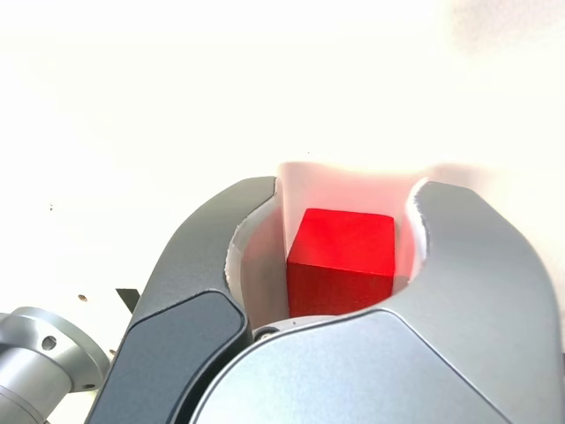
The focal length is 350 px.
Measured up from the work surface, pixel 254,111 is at 0.0 in.
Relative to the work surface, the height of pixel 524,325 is 3.5 in.
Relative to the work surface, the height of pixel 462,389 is 4.1 in.
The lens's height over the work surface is 5.4 in.
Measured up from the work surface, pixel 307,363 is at 4.1 in.
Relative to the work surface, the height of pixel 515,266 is 3.0 in.
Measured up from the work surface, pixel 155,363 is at 4.2 in.
